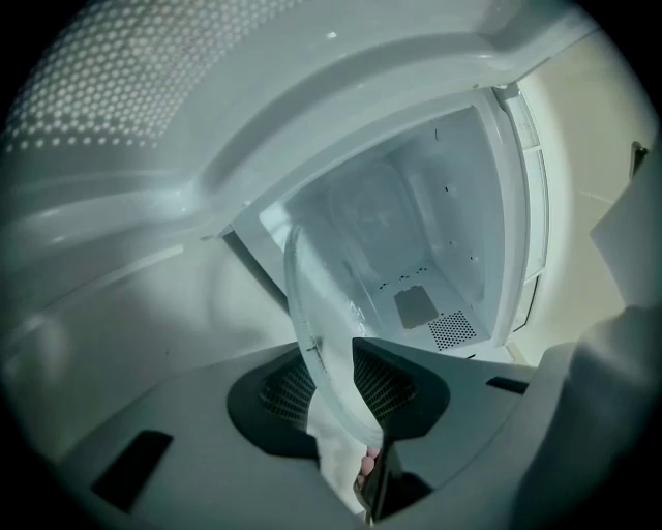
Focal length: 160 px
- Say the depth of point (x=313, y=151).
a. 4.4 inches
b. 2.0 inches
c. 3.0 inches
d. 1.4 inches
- c
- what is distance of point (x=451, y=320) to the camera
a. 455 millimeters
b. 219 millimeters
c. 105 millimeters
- b
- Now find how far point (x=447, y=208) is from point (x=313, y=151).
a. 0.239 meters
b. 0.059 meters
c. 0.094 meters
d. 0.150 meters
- a
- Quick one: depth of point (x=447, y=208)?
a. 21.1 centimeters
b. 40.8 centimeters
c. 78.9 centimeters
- a
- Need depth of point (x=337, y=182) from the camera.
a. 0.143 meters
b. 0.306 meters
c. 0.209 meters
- b
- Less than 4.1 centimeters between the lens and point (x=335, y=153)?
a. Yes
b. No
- b
